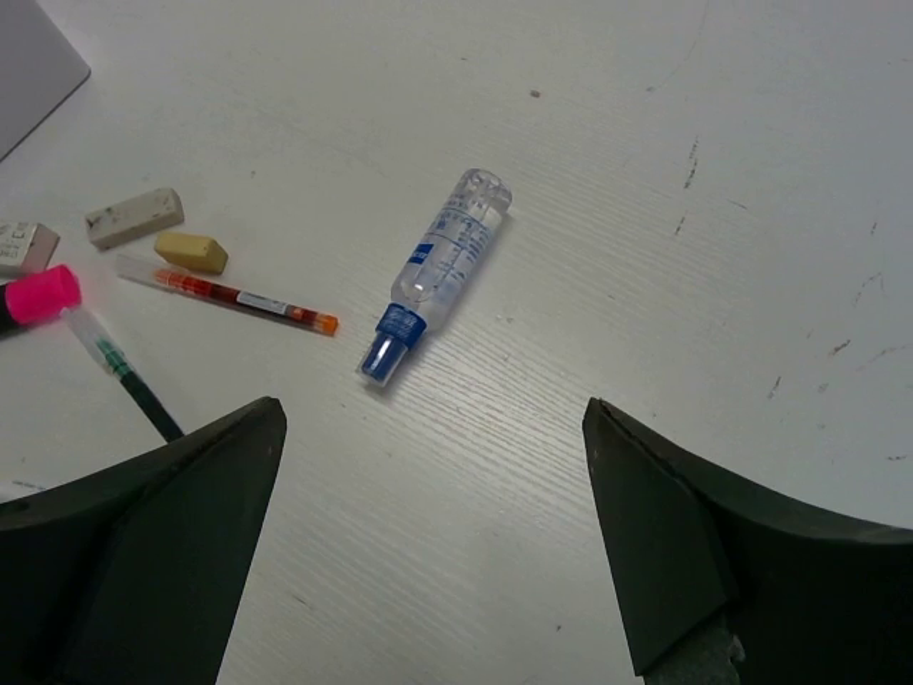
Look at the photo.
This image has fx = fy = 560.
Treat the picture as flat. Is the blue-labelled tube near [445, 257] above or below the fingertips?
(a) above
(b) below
a
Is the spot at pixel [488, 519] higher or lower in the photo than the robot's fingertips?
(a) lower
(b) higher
a
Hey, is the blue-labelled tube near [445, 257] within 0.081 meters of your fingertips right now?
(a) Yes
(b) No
b
